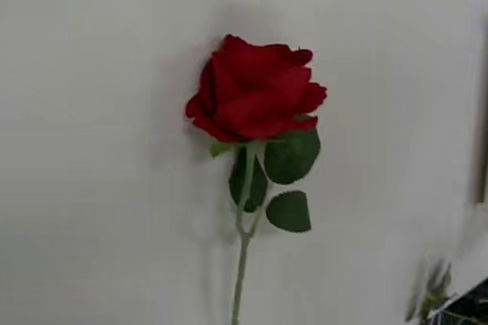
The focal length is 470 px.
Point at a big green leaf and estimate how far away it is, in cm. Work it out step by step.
Location: (291, 212)
Opposite edges: (266, 211), (308, 211)
Apparent size = 308 - 266 = 42 px
Real size ~ 3.4 cm
Depth = focal length * real size / apparent size = 470 * 3.4 / 42 = 38.0 cm
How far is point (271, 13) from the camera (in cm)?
36.4
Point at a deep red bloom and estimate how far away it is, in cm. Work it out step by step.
Location: (239, 90)
Opposite edges: (201, 84), (319, 105)
Apparent size = sqrt((319 - 201)**2 + (105 - 84)**2) = 120 px
Real size ~ 8.0 cm
Depth = focal length * real size / apparent size = 470 * 8.0 / 120 = 31.3 cm
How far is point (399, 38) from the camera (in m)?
0.51
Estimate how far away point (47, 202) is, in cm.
26.8
